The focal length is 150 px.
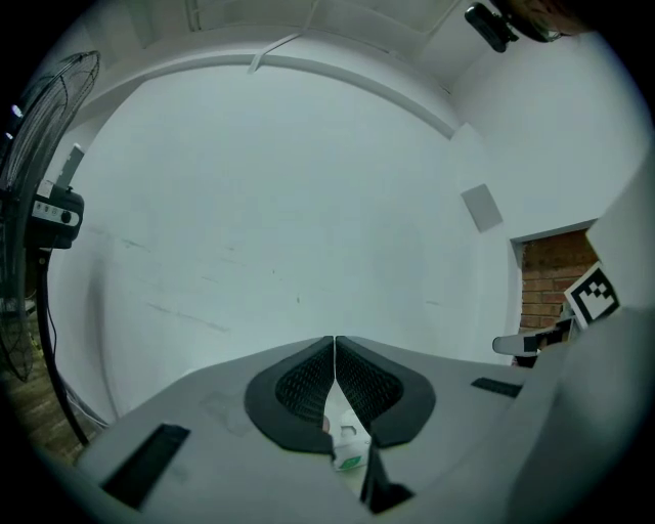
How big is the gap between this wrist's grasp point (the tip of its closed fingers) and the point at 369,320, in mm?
342

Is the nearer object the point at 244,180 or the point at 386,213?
the point at 244,180

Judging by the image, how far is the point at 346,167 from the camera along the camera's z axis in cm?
45.3

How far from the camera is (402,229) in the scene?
477 mm

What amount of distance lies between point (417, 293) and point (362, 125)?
68.3 centimetres

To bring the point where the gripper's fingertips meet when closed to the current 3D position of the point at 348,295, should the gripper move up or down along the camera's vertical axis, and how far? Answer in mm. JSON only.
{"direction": "down", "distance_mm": 37}

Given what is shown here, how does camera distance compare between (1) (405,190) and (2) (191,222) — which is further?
(1) (405,190)

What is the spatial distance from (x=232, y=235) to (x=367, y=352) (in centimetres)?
39.5

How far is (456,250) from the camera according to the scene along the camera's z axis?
54.6 cm

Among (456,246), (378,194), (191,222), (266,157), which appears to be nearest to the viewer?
(191,222)

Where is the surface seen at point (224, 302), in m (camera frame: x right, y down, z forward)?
(-0.252, 0.100, 0.328)

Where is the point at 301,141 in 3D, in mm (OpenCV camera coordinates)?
(-87, -392, 426)

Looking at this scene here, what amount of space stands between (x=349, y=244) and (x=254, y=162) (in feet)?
1.216

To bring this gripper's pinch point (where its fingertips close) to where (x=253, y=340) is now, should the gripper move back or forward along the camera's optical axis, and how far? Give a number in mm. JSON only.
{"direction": "forward", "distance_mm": 224}

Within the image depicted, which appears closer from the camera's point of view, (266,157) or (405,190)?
(266,157)

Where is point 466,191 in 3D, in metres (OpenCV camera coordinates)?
(0.683, -0.346, 0.573)

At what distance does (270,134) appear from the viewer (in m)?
0.404

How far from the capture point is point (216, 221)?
0.343m

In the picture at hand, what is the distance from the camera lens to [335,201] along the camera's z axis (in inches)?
16.88

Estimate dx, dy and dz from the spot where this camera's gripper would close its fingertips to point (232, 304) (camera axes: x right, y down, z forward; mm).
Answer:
(-239, 51, 223)

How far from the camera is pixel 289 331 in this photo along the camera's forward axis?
1.174 ft

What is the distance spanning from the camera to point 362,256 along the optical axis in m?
0.429

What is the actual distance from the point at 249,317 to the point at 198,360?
19.6cm

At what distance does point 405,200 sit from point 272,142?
1.605 ft

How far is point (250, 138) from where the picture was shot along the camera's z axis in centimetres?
38.6

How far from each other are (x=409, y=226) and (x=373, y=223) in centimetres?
14.9

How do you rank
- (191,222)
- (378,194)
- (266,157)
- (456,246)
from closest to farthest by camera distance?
(191,222)
(266,157)
(378,194)
(456,246)
